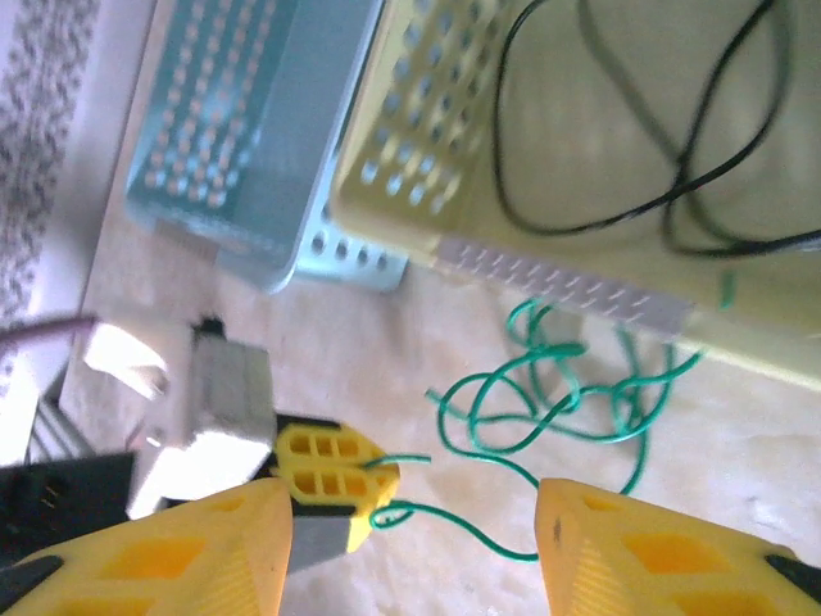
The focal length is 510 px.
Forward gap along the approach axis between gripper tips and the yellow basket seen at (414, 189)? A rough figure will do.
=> Around 17 centimeters.
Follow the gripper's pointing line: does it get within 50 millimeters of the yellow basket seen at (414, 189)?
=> Yes.
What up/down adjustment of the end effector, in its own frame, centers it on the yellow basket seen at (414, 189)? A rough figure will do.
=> Up 2 centimeters.
